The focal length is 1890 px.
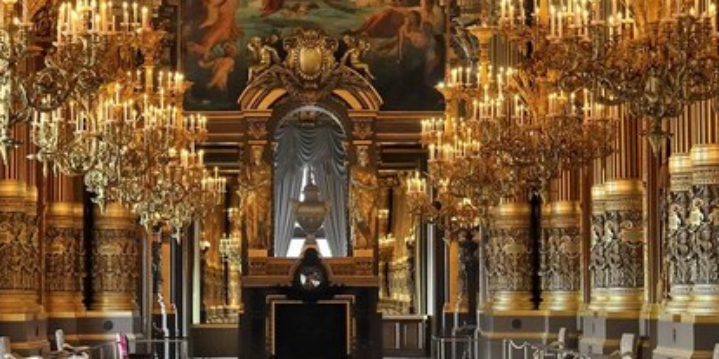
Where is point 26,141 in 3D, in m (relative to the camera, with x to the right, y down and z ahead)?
(-6.06, -0.70, 34.24)

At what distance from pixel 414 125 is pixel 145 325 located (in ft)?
33.5

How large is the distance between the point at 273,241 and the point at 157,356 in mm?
6371

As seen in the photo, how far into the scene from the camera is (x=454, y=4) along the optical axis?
47.7m

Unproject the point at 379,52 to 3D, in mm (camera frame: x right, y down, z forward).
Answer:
(545, -3465, 51557)

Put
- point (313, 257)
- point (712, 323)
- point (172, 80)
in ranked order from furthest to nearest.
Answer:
point (313, 257) > point (172, 80) > point (712, 323)

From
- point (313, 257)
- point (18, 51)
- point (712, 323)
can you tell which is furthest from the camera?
point (313, 257)

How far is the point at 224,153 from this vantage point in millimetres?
53049

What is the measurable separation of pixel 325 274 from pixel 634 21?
33592 millimetres

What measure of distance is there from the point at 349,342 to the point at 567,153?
26.2 meters

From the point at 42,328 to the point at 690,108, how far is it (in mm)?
14167

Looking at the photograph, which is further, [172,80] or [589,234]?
[589,234]

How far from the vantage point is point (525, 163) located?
25.7 m

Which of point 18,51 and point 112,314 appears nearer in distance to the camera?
point 18,51

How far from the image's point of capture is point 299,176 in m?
53.9

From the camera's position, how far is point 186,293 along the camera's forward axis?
54.7 metres

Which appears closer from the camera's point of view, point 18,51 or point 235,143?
point 18,51

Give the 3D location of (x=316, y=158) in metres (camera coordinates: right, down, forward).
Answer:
(-1.22, -0.60, 54.05)

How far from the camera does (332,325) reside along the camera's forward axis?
167 feet

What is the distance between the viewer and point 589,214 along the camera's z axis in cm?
3612

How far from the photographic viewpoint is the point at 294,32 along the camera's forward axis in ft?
167

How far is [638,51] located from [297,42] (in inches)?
1313

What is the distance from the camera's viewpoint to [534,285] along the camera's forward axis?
39.3 meters
